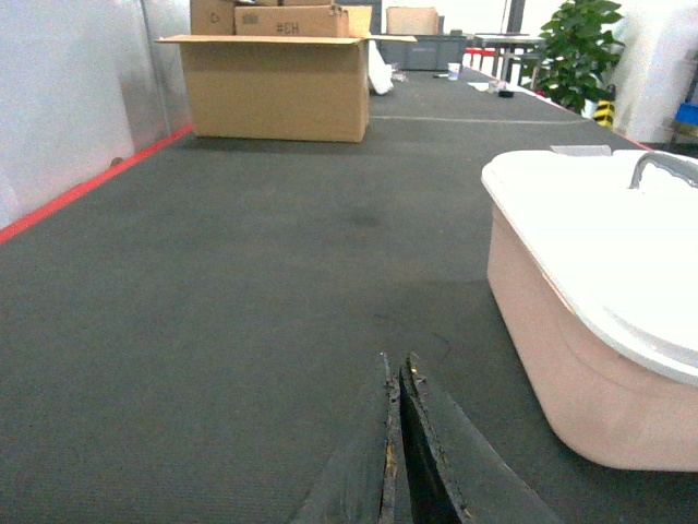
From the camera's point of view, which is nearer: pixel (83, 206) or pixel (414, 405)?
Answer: Pixel (414, 405).
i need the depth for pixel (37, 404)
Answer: 37.4 cm.
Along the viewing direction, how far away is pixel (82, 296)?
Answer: 51.9 cm.
